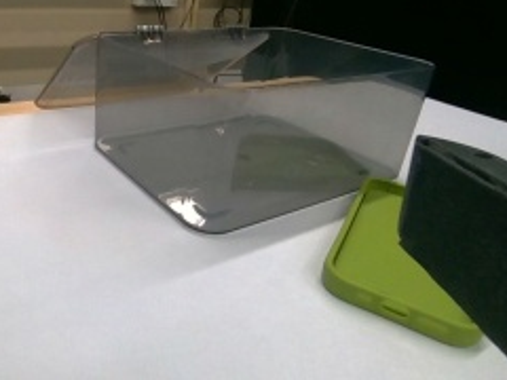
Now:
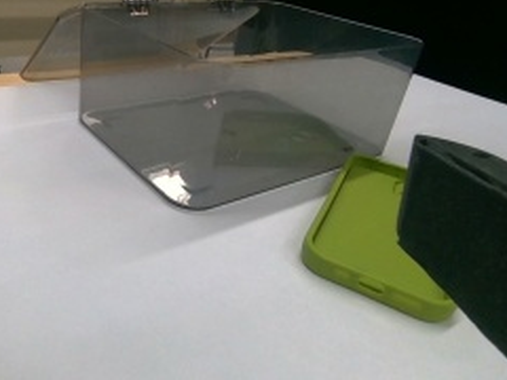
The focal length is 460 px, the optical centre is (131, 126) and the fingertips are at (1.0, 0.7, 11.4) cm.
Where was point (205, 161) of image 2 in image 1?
[222, 185]
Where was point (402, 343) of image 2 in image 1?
[431, 368]
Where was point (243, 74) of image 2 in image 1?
[258, 99]
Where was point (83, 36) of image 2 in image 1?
[98, 64]
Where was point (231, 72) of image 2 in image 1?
[246, 97]
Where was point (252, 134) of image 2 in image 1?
[267, 158]
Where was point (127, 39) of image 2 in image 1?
[142, 65]
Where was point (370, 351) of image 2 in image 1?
[398, 376]
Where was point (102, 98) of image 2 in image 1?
[117, 124]
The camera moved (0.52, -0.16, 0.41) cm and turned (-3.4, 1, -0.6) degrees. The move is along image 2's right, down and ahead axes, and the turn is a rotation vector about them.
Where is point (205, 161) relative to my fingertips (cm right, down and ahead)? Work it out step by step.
In image 1: (222, 185)
Lens distortion: small
Without the rotation = (222, 185) rotated by (3.4, -1, 0.6) degrees = (213, 158)
Disparity in x = 213 - 205 = 8 px, too small to triangulate
Depth ≈ 27.4 cm
Right of the camera = (x - centre x) * depth / focal length = (205 - 131) * 27.4 / 460 = 4.4 cm
Down from the camera = (y - centre y) * depth / focal length = (161 - 126) * 27.4 / 460 = 2.1 cm
Offset = (right, down, depth) - fingertips = (4.4, 2.1, 27.4) - (1.0, 0.7, 11.4) = (3.4, 1.4, 16.0) cm
Between the fingers? no
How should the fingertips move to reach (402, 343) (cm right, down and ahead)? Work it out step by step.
In image 1: (431, 368)
Lens distortion: small
Without the rotation = (431, 368) rotated by (3.4, -1, 0.6) degrees = (409, 335)
Disparity in y = 335 - 343 = -8 px, too small to triangulate
Depth ≈ 20.7 cm
Right of the camera ≈ 12.3 cm
Down from the camera ≈ 9.9 cm
Offset = (right, down, depth) - fingertips = (12.3, 9.9, 20.7) - (1.0, 0.7, 11.4) = (11.3, 9.2, 9.3) cm
Between the fingers? no
